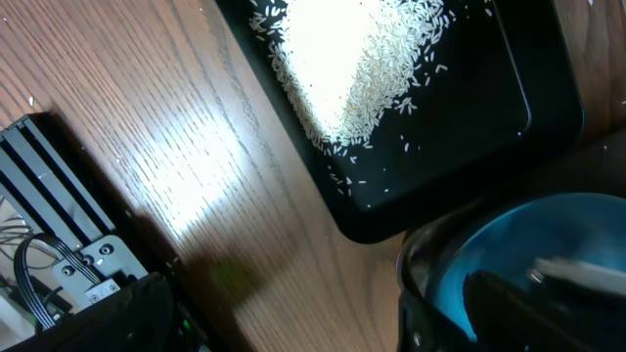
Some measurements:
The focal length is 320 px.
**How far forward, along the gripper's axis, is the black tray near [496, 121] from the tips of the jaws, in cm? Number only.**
17.5

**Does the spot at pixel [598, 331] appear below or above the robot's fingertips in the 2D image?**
below

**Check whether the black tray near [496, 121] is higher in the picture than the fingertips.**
yes

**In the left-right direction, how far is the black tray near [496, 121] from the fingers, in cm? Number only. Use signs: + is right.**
14.5

